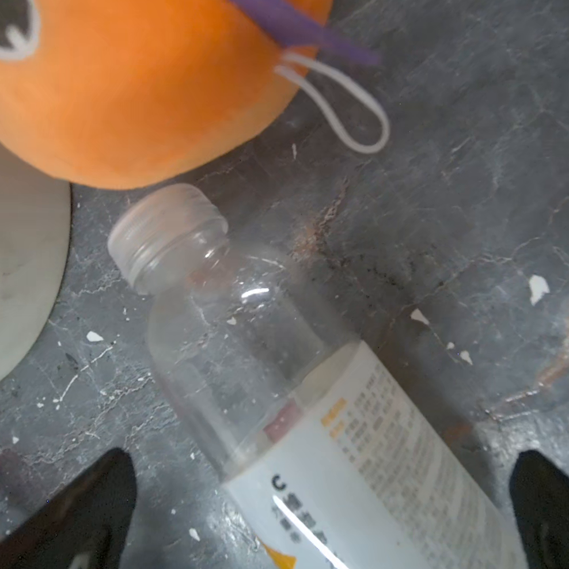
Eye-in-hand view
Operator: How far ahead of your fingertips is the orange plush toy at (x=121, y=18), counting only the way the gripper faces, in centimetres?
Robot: Estimated 3.0 centimetres.
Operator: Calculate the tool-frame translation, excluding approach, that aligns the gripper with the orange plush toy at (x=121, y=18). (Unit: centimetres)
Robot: It's 4.1 centimetres to the left and 9.1 centimetres up.
